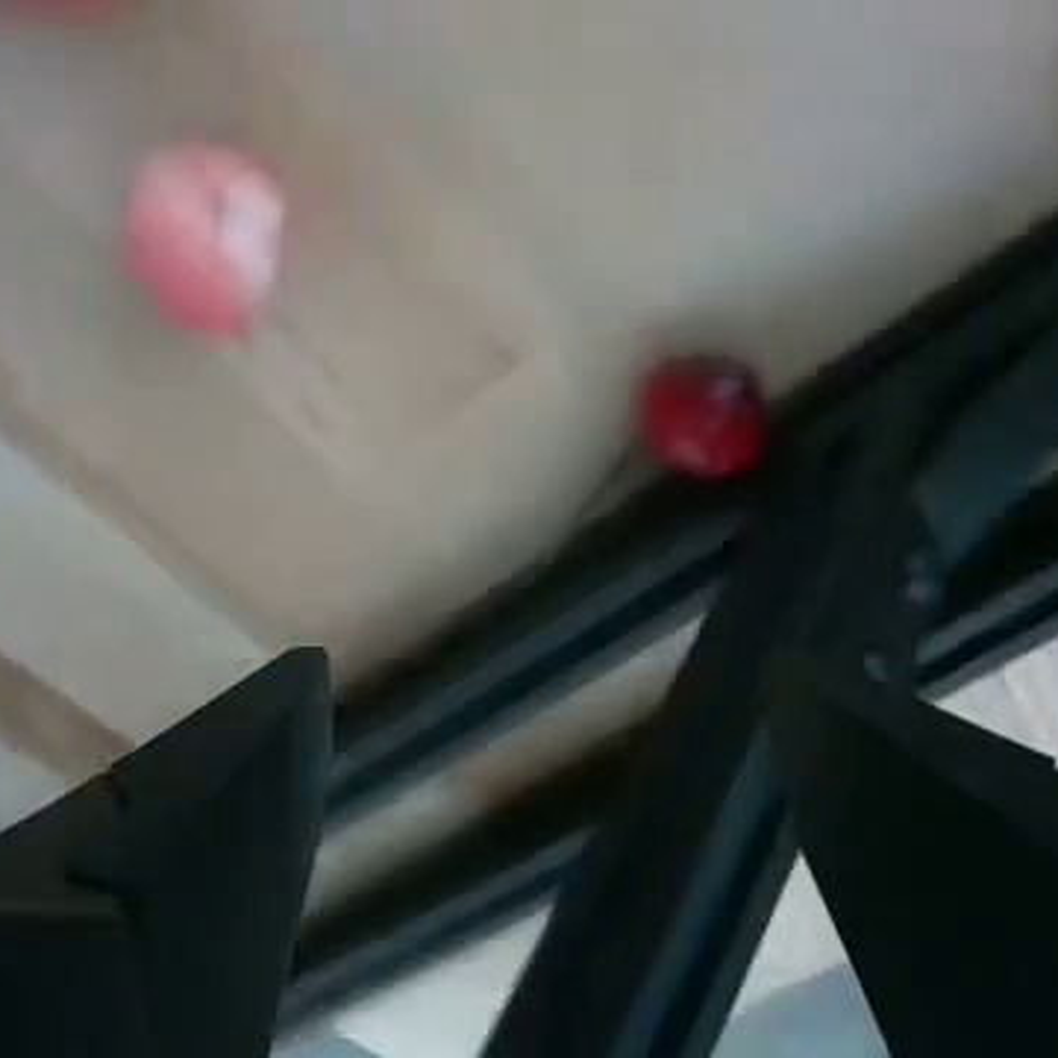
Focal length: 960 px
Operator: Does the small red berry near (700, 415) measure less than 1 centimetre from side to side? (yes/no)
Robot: No.
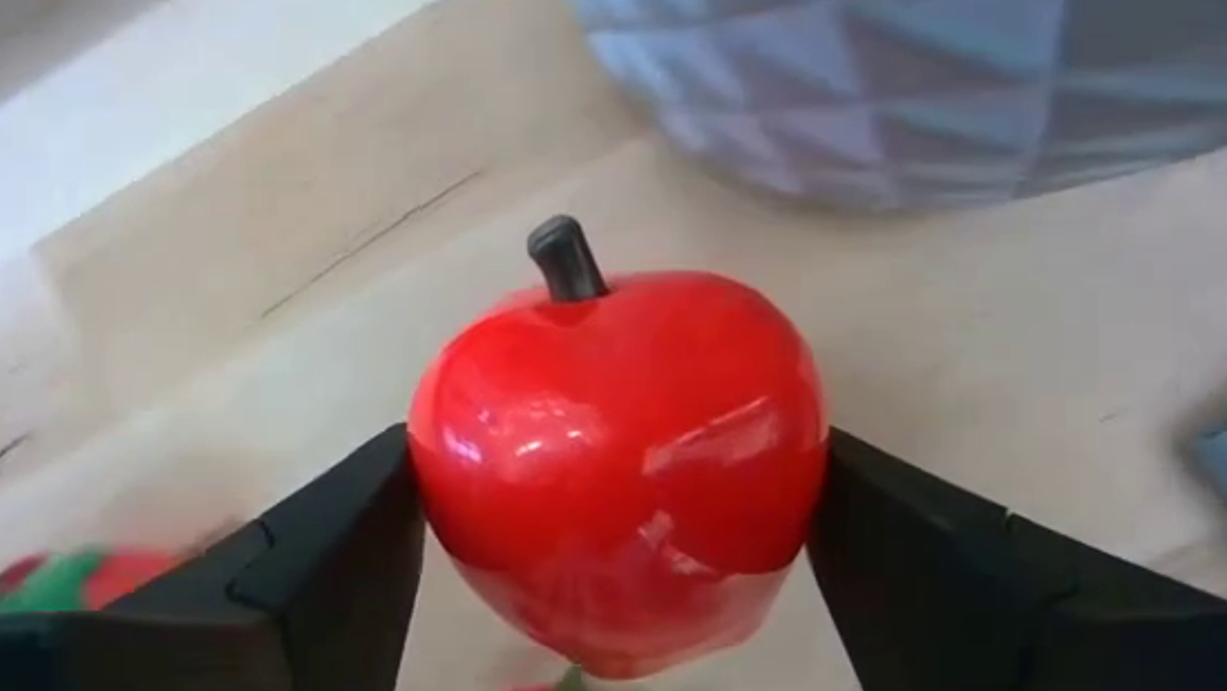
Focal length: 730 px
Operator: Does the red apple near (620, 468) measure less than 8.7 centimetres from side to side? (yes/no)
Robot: Yes.
